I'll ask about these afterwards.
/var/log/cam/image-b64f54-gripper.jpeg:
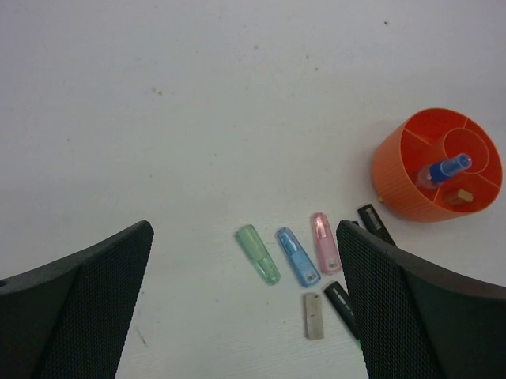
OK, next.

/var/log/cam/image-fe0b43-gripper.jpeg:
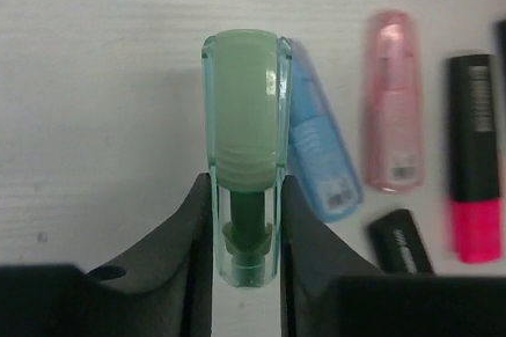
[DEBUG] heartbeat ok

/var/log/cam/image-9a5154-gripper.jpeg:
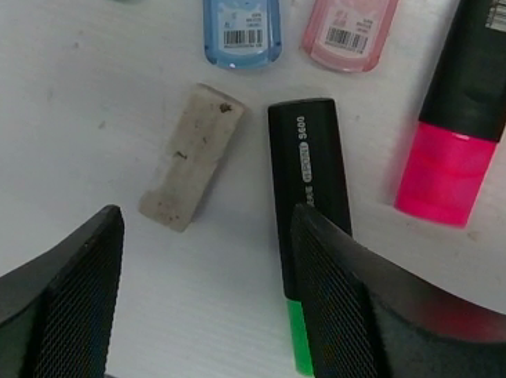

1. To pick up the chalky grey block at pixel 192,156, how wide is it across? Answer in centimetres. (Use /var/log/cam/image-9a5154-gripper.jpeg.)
2.0cm.
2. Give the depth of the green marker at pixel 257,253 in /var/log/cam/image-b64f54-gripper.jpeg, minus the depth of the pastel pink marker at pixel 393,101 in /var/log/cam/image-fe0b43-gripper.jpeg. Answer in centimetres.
19.6cm.
